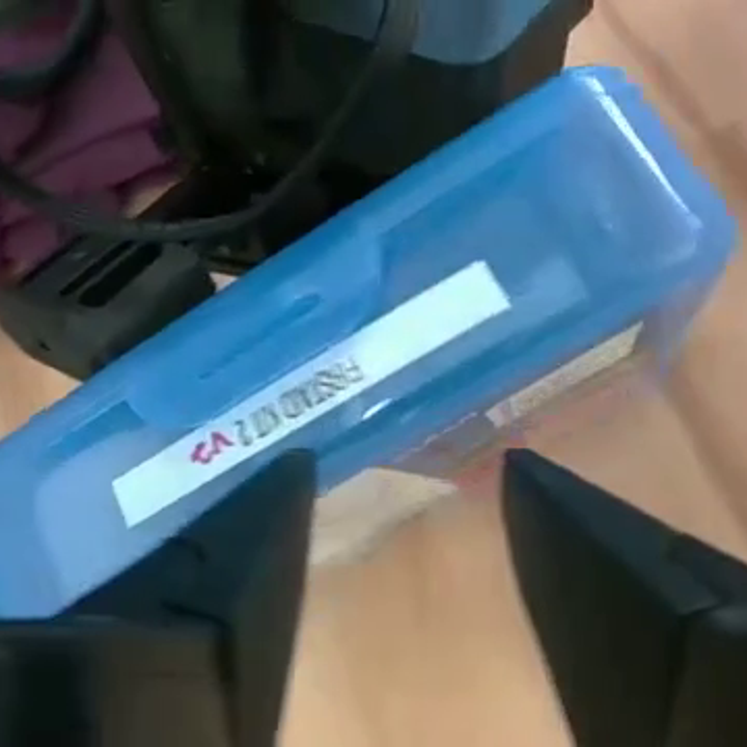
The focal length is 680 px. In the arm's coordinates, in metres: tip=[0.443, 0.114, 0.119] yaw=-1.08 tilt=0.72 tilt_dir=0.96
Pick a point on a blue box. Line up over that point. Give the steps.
Blue box: pixel (523, 262)
Going straight down, the gripper lands at: (529, 525)
Error right in the picture ≈ 0.019 m
Error up in the picture ≈ 0.035 m
Picture right, in the arm's axes = (cos(yaw), sin(yaw)) = (cos(-1.08), sin(-1.08)) = (0.471, -0.882)
Picture up, in the arm's axes = (-sin(yaw), cos(yaw)) = (0.882, 0.471)
Move = error right × picture right + error up × picture up = 0.019 × (0.471, -0.882) + 0.035 × (0.882, 0.471) = (0.040, 0.000) m
Target = tip + move = (0.443, 0.114) + (0.040, 0.000) = (0.483, 0.114) m
Length of the move = √(0.040² + 0.000²) = 0.040 m
Lined up before the move (within 0.02 m)? 0.040 ≥ 0.02, so no
